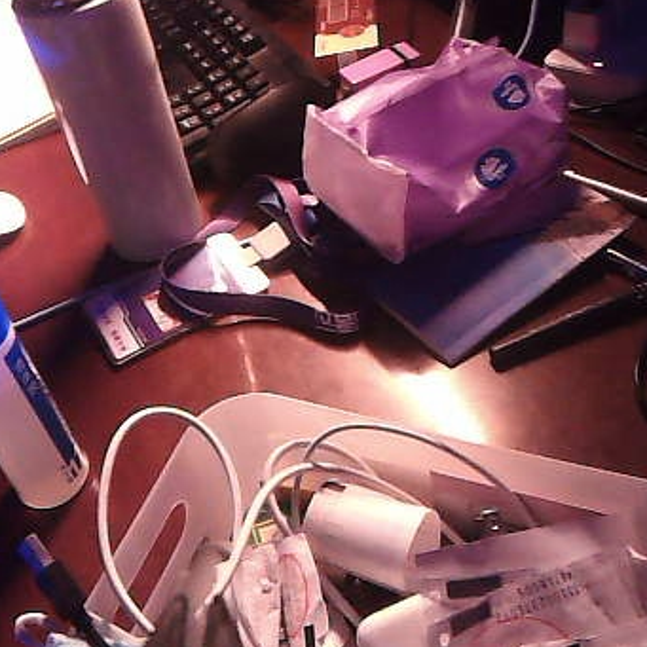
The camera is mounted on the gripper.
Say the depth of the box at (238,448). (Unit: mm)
~354 mm
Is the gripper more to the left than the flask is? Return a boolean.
false
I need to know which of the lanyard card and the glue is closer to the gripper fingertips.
the glue
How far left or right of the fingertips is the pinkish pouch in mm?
right: 98 mm
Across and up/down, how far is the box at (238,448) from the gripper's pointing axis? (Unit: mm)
left: 12 mm, then down: 164 mm
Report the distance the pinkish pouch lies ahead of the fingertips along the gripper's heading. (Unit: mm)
~393 mm
